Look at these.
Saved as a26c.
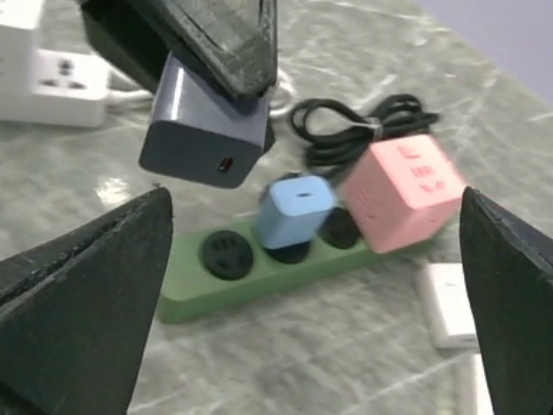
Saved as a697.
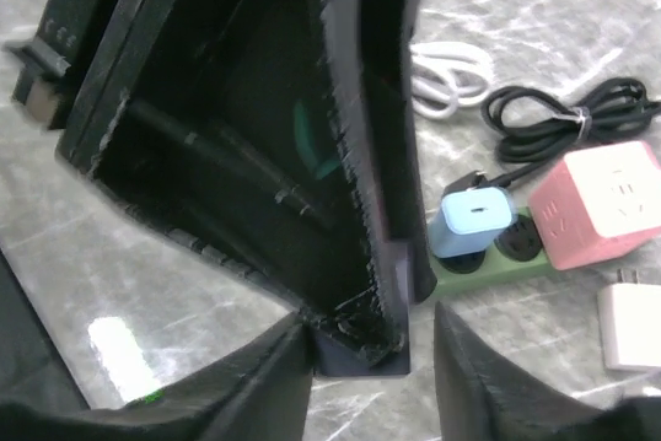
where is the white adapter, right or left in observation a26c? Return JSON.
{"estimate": "right"}
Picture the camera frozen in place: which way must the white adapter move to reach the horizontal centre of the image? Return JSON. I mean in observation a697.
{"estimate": "left"}
